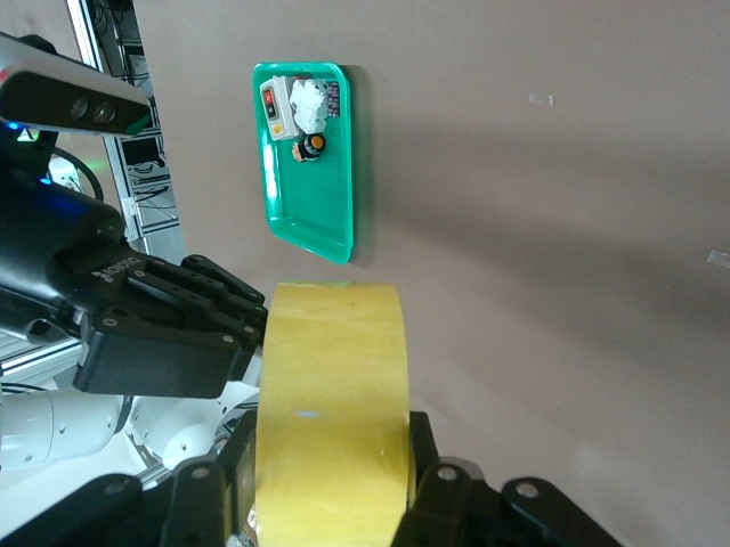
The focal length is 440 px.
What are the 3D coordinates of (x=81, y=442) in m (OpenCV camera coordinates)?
(-0.441, 0.258, 0.674)

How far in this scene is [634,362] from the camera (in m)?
0.505

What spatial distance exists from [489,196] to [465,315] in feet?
0.625

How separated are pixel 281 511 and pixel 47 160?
23.4cm

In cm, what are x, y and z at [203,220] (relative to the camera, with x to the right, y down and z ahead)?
(-48.1, -16.1, 128.8)

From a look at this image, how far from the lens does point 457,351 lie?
0.708 m

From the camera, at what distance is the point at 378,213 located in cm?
73.9

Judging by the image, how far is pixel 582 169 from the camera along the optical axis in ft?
1.574

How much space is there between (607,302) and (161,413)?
72.5 cm

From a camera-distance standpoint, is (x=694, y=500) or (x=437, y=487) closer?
(x=437, y=487)

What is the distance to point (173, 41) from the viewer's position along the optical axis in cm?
106.5

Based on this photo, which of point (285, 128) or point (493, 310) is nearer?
point (493, 310)

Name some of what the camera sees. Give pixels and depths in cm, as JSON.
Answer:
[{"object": "tape", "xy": [331, 410], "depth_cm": 14.0}]

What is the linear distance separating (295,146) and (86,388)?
2.179ft

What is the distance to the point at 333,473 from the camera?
136 mm

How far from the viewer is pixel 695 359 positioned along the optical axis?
45.9 cm

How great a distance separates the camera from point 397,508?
13.6 cm

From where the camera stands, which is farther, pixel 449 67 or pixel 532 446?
pixel 532 446
